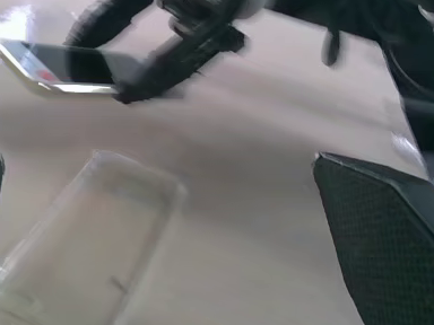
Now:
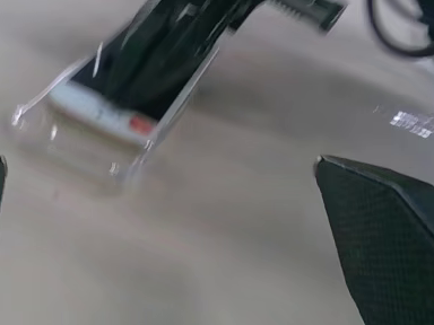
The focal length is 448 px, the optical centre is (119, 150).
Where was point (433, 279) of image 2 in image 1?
on the gripper
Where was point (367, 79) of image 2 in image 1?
hidden
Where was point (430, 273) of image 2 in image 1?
on the gripper
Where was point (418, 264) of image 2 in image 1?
on the gripper
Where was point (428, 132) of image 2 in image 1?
hidden
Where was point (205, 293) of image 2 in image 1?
out of view
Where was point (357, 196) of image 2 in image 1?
on the gripper
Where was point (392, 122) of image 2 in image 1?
hidden
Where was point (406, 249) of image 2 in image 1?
on the gripper
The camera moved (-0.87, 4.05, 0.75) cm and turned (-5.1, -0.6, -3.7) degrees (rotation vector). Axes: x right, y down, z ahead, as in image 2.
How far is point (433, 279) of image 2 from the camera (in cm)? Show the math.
In image 1: it moves with the camera, so can't triangulate
Depth by eye ≈ 6.3 cm
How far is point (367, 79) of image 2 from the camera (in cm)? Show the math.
In image 1: hidden, so can't triangulate
Depth by eye ≈ 30.9 cm
